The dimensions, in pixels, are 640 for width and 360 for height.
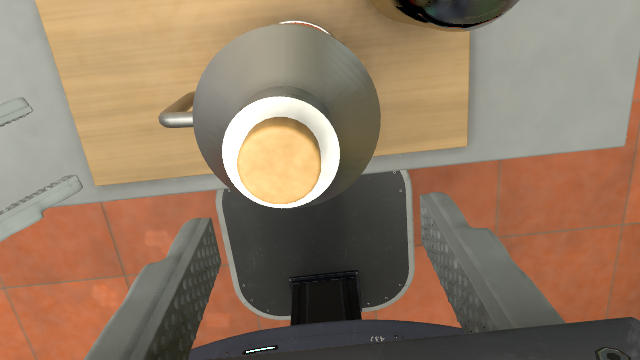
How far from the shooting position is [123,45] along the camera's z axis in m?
0.43

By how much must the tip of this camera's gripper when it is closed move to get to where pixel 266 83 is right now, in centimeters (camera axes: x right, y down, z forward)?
(-2.9, -7.1, 7.7)

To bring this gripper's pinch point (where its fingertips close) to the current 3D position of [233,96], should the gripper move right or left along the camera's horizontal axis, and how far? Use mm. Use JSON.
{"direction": "left", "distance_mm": 48}

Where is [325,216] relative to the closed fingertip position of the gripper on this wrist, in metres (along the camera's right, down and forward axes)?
(0.014, 0.071, 0.905)

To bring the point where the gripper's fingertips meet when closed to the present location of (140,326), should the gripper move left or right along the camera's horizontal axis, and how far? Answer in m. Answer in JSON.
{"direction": "left", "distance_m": 0.042}

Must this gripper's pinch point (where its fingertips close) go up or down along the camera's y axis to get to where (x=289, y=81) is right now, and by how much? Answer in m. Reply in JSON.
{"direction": "up", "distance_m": 0.072}

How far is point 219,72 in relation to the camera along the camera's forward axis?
10.12 inches

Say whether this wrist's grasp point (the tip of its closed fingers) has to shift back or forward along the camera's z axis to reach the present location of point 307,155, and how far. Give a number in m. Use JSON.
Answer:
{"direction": "forward", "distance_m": 0.040}

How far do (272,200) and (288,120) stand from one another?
0.04m

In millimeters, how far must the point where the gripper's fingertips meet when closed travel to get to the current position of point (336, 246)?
950

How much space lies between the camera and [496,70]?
0.46m

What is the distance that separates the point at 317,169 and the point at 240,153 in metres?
0.04

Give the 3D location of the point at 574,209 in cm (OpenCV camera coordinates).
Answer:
(79.2, 9.2, 135.8)

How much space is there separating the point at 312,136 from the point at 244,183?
40 millimetres

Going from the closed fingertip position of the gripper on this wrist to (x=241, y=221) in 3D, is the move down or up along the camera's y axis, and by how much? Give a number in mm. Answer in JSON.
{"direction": "down", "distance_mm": 83}

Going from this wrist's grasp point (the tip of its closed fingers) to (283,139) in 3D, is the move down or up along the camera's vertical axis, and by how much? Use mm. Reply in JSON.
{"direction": "up", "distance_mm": 37}

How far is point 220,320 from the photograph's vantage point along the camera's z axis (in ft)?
4.88

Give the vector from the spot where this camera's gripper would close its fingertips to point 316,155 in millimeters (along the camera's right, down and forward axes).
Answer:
(-1, -30, 40)

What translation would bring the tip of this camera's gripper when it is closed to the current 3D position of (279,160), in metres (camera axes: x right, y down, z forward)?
(-0.018, -0.027, 0.041)

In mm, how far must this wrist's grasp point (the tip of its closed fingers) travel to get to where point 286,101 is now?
76
